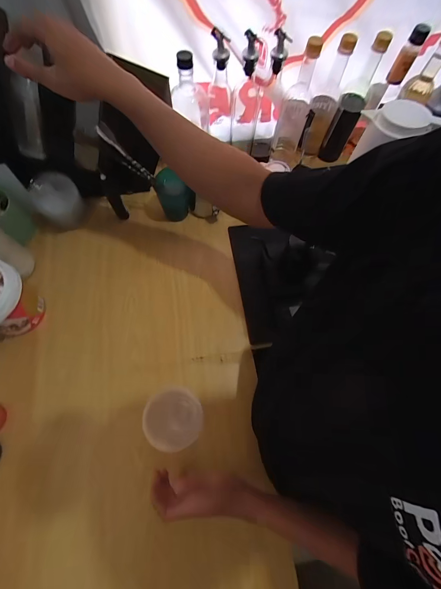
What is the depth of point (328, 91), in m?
0.606
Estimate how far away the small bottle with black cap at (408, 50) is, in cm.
57.2
